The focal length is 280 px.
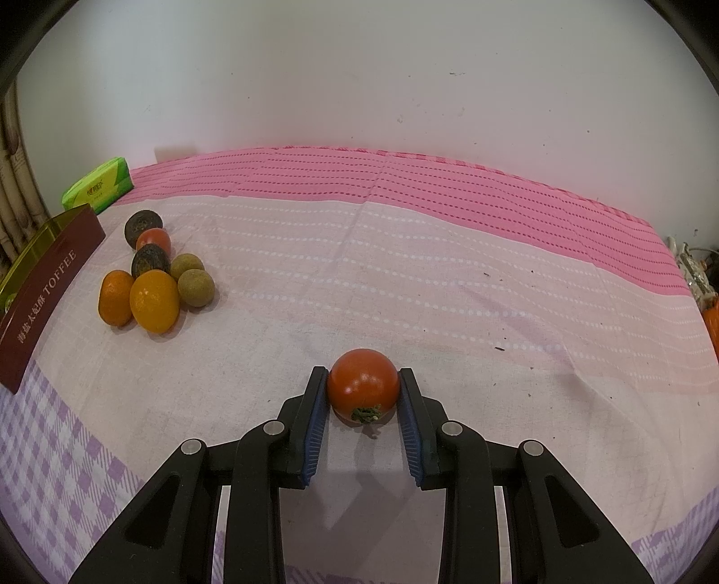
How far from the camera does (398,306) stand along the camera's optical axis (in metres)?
0.16

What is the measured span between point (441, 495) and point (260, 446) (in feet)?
0.26

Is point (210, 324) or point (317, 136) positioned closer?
point (210, 324)

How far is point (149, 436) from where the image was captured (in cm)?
10.2

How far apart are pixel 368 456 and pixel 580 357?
140 mm

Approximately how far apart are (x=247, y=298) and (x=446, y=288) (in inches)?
4.90

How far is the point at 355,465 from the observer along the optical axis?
10.3 centimetres

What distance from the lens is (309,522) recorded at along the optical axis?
0.09 metres

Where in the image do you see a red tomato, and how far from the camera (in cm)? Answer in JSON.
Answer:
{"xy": [362, 382], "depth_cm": 10.2}

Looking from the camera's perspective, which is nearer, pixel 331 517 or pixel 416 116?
pixel 331 517

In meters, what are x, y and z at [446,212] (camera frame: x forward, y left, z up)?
(0.229, -0.077, 0.081)

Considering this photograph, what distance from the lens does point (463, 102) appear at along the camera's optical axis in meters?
0.25

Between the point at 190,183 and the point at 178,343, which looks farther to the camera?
the point at 190,183

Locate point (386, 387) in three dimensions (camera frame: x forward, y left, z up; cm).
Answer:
(10.3, -1.0, -3.2)

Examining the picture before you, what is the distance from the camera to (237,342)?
0.466 ft

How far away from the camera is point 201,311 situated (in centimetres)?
15.6

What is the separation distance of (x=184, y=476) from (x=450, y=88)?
15.45 inches

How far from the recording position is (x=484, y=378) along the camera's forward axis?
12.9cm
